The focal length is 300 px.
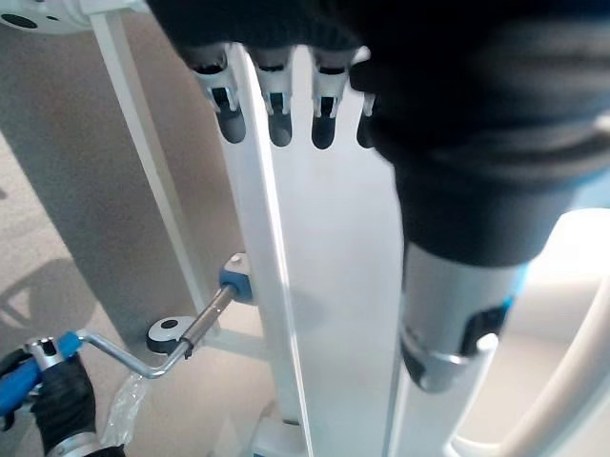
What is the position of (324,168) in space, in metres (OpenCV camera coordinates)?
(0.010, -0.059, 0.230)

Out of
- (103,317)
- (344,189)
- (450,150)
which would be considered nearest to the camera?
(450,150)

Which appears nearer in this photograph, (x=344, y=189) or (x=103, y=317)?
(x=344, y=189)

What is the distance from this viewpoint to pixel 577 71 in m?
0.04

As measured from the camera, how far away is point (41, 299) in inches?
20.78

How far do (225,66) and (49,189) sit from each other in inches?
22.77

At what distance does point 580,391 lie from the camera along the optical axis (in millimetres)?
231

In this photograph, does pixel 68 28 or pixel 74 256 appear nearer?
pixel 68 28

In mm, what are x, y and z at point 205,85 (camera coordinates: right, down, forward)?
(-44, -66, 125)

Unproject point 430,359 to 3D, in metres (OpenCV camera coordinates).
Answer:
(0.036, 0.034, 0.089)

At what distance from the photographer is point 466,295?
0.238 ft

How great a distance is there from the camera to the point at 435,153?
0.184 feet

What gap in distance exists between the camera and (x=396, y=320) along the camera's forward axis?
10.81 inches

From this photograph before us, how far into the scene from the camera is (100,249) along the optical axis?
1.993 ft

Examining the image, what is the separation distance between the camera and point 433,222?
6.6 cm

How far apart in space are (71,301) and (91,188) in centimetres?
21.8

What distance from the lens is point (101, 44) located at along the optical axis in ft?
1.31

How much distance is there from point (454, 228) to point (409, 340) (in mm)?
43

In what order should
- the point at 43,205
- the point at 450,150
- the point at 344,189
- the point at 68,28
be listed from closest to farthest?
the point at 450,150, the point at 344,189, the point at 68,28, the point at 43,205

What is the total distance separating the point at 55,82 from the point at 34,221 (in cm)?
23.5

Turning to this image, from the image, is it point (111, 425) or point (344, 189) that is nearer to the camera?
point (344, 189)

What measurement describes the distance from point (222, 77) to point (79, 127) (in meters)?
0.59

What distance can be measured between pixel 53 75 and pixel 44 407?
52.0 cm
